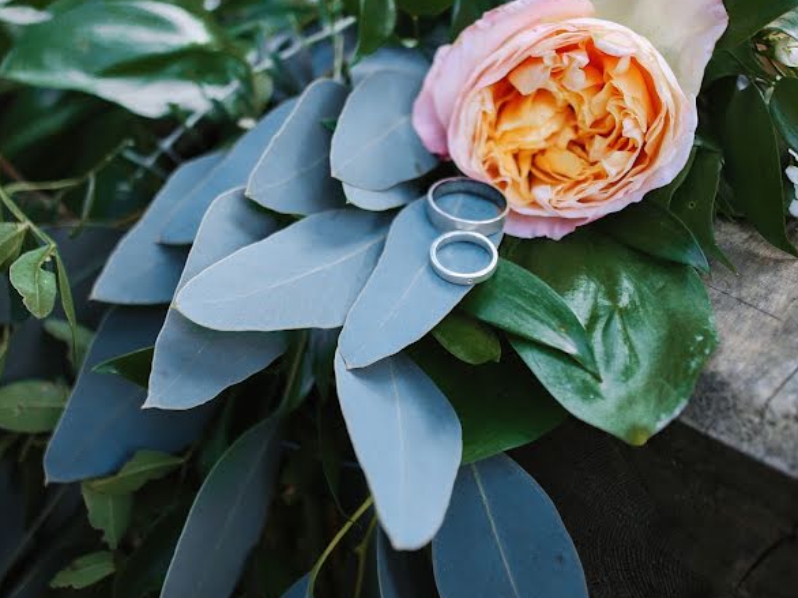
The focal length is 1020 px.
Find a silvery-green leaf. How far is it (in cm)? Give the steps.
Location: (199, 346)
Opposite edges: (188, 406), (243, 188)
Apparent size = √((243 - 188)² + (406 - 188)²) = 225 px
Real size ≈ 5.9 cm
Depth = focal length × real size / apparent size = 1020 × 5.9 / 225 = 26.7 cm
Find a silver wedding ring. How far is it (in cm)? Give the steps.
Location: (462, 221)
Opposite edges: (428, 198), (507, 214)
Apparent size = √((507 - 428)² + (214 - 198)²) = 81 px
Real size ≈ 2.3 cm
Depth = focal length × real size / apparent size = 1020 × 2.3 / 81 = 29.0 cm
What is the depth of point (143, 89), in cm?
37.1
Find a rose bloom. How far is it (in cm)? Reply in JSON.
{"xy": [578, 91], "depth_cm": 28.4}
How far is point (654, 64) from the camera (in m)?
0.27
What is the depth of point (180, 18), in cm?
39.2
